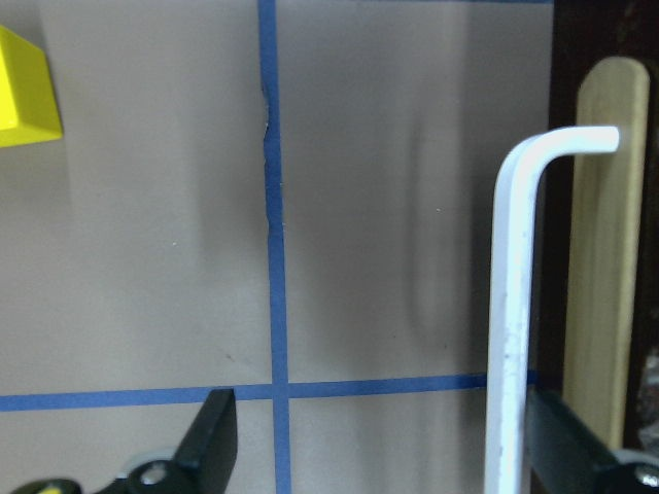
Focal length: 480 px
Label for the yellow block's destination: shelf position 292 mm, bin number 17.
How far is the white bent handle @ <510, 310> from pixel <53, 120> (centimeters)? Answer in JSON. Answer: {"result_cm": 24.9}
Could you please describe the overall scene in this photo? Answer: A grey surface is marked with blue lines that cross each other, and a yellow block-like object sits at the upper left. On the right, a white bent bar stands in front of a light wooden strip on a dark background. Dark gripper fingers show at the bottom left and bottom right.
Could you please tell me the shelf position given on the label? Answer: 292 mm
How much is the distance from pixel <494, 383> to pixel <148, 53> (centimeters)? Answer in JSON. Answer: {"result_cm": 24.5}
Quick check: how far is pixel <107, 181> from pixel <161, 136> (centimeters)? Answer in JSON. Answer: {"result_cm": 4.0}
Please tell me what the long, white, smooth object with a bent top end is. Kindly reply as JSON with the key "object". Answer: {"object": "white bent handle"}
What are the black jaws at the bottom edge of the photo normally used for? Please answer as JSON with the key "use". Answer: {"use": "gripping and holding objects"}
At what distance from the camera does pixel <107, 181> appear (centimeters)? Answer in JSON. Answer: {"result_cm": 27.1}
